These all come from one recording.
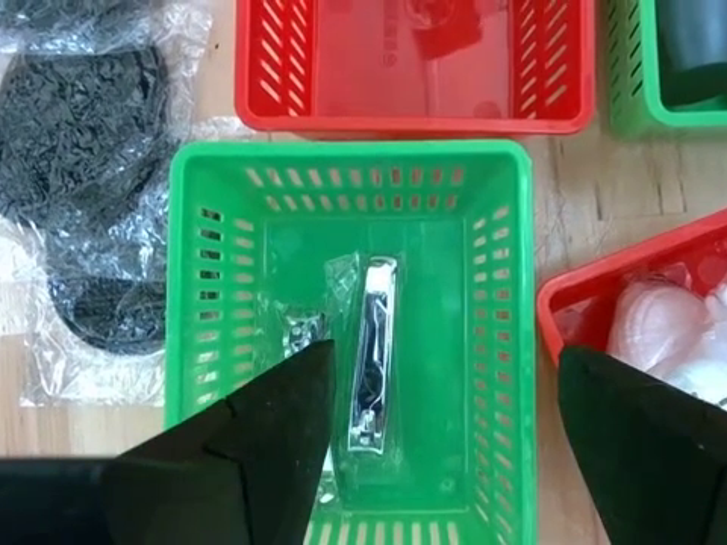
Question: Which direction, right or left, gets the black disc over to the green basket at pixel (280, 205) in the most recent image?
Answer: Right

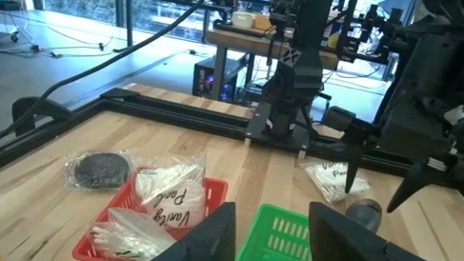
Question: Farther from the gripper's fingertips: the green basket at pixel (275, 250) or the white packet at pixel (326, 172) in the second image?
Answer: The white packet

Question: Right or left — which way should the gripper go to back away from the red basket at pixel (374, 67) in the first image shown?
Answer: Right

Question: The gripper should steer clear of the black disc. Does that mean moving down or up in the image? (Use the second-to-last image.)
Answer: Down

